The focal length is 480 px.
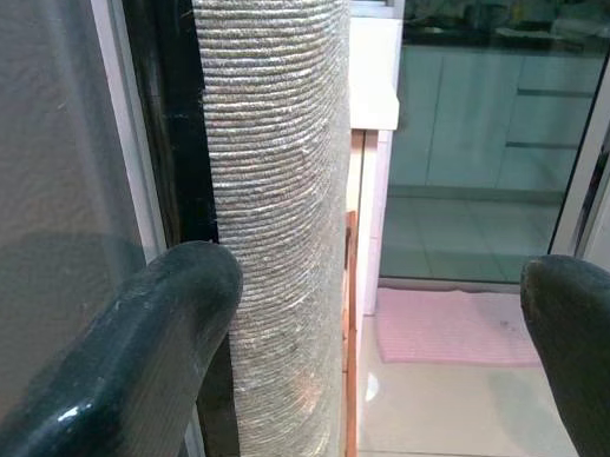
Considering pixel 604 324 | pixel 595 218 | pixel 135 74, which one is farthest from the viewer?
pixel 595 218

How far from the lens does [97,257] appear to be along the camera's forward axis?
0.407 ft

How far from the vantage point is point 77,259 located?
0.125 meters

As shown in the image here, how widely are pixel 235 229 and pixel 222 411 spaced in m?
0.057

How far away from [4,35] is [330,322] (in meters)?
0.111

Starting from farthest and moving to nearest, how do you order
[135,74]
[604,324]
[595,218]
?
1. [595,218]
2. [135,74]
3. [604,324]

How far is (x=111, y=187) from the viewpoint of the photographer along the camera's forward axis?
11.4 cm

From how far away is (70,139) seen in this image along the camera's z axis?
0.110 metres

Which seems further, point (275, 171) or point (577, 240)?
point (577, 240)

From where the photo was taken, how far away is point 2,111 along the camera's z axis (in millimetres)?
108

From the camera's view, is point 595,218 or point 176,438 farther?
point 595,218

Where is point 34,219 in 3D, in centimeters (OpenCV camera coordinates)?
(-6.7, -0.2, 12.1)

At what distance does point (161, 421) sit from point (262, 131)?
2.30 inches

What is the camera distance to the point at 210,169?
0.337 feet

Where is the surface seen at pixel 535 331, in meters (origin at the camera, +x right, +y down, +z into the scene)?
(0.047, 0.021, 0.093)

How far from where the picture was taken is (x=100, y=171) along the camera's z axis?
0.368 ft

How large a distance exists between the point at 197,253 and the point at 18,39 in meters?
0.059

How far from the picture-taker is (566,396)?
0.258 feet

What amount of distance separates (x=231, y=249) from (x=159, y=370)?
0.047m

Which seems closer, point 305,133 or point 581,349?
point 581,349

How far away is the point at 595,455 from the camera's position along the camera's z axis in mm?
70

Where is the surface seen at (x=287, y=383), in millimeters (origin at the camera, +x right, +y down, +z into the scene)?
(-5, 45, 139)

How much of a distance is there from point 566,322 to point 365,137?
0.631 m
